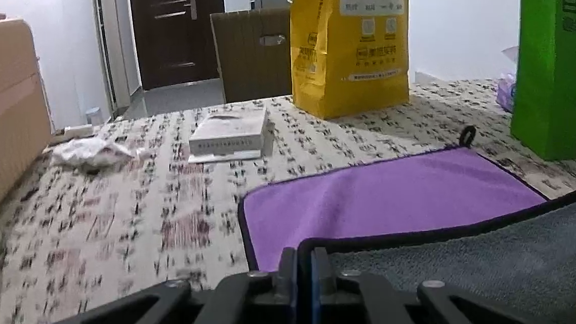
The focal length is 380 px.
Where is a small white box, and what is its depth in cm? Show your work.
Position in the image: (226, 133)
Opposite edges: (190, 137), (264, 133)
Apparent size = √((264 - 190)² + (137 - 133)²) = 74 px
Real size ≈ 10.0 cm
Depth = focal length · real size / apparent size = 380 · 10.0 / 74 = 51.4 cm
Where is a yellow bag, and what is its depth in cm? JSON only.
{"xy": [350, 1], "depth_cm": 51.1}
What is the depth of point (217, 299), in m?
0.085
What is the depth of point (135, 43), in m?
4.245
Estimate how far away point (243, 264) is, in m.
0.282
